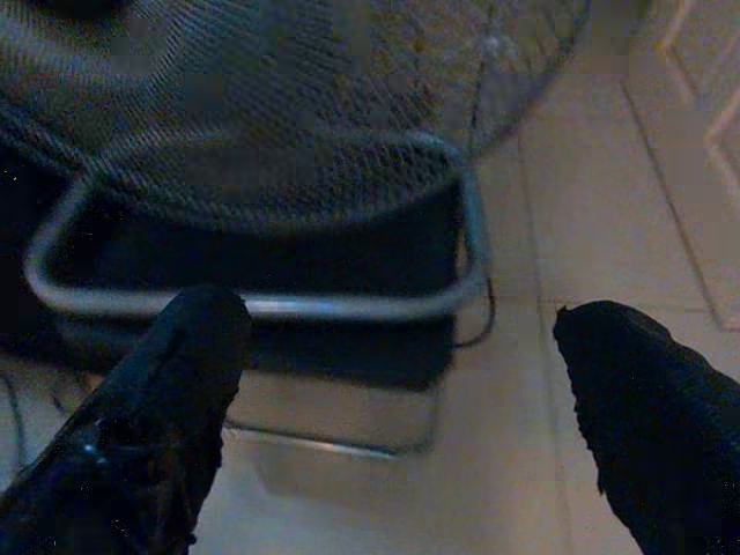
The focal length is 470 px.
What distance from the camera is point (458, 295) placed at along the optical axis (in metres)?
0.340

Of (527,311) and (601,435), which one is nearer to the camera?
(601,435)

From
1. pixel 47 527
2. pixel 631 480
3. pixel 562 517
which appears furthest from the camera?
pixel 562 517

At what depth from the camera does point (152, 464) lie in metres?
0.061

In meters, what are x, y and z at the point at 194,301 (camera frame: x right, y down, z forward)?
(-0.033, 0.005, 0.088)

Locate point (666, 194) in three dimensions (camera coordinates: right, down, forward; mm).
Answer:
(570, -149, 898)

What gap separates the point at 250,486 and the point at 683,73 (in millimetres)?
1052

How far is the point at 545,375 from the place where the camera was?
0.736m

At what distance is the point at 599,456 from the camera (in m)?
0.084

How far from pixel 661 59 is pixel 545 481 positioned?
0.849m

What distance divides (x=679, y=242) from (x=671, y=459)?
3.071 feet

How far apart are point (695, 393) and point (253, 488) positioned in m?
0.714

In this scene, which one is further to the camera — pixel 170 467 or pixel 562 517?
pixel 562 517

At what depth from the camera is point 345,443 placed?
688mm

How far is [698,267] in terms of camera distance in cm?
82.8

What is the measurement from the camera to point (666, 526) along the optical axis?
0.067 metres

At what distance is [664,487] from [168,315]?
0.274 ft

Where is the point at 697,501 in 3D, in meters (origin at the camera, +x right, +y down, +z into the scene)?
(0.043, 0.030, 0.062)

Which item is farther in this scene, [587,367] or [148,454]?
[587,367]

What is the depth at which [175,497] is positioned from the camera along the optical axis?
2.55 inches

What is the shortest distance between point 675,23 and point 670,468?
112.0 centimetres

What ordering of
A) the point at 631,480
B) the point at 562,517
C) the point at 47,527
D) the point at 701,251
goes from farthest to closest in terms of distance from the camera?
the point at 701,251 → the point at 562,517 → the point at 631,480 → the point at 47,527

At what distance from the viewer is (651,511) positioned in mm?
70
